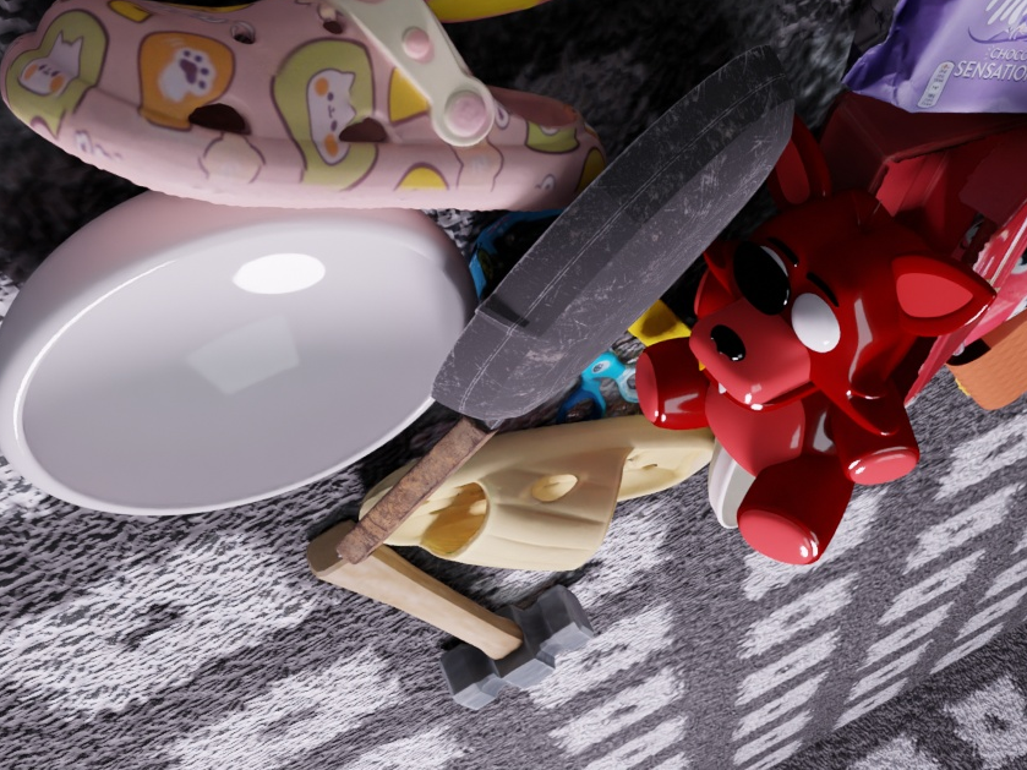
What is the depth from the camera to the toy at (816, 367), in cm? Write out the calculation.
Edge pixels: (918, 235), (719, 521)
Physical size parallel to the image plane ≈ 17.8 cm
Size in pixels = sqrt((918 - 719)^2 + (521 - 235)^2) = 348 px
Focal length ≈ 1120 px
Depth = focal length * physical size / size in pixels = 1120 * 17.8 / 348 = 57.3 cm
